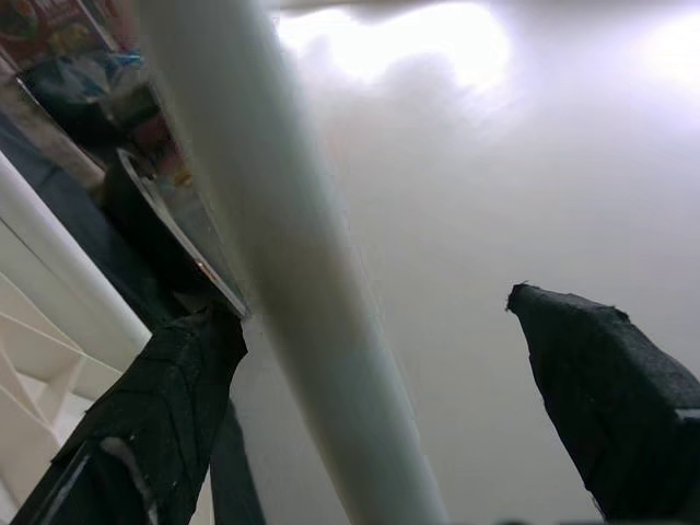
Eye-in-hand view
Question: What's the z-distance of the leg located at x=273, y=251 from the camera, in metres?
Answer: Approximately 0.091 m.

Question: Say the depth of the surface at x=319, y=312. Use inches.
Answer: Approximately 3.8 in.

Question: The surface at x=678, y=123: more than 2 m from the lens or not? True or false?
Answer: False.

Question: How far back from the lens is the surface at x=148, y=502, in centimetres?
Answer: Approximately 6.5 cm.

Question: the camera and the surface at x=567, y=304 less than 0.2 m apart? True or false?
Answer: True.

